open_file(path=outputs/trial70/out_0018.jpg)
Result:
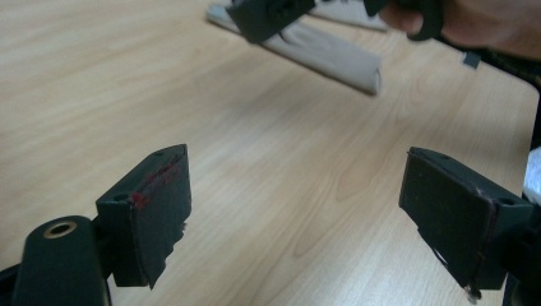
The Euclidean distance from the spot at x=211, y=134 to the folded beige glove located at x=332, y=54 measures 0.201 m.
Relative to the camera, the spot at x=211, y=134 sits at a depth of 0.240 m.
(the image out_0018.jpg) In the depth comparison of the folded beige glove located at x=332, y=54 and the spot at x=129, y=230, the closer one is the spot at x=129, y=230.
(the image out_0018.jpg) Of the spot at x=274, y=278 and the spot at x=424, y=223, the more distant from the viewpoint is the spot at x=274, y=278.
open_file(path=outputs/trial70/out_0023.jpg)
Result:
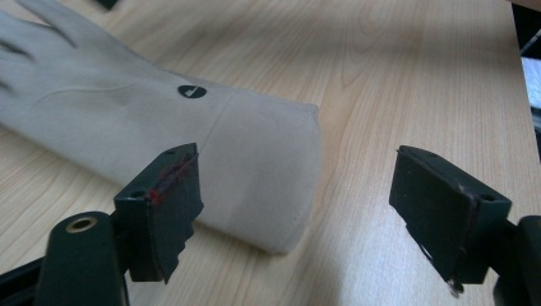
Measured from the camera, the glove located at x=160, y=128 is 0.139 m away.
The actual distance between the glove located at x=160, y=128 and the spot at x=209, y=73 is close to 0.086 m.
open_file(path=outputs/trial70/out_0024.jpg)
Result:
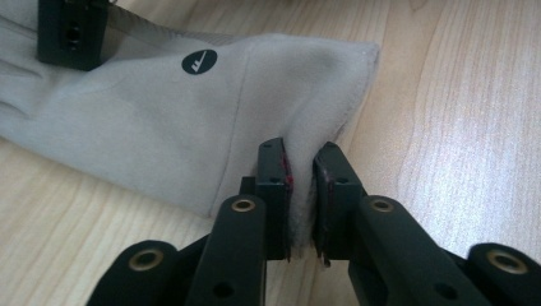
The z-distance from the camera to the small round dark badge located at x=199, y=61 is 0.137 m.
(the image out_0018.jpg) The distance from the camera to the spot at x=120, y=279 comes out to 0.067 m.
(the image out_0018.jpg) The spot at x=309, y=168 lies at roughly 0.233 m from the camera.
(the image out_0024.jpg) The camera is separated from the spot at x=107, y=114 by 0.135 m.
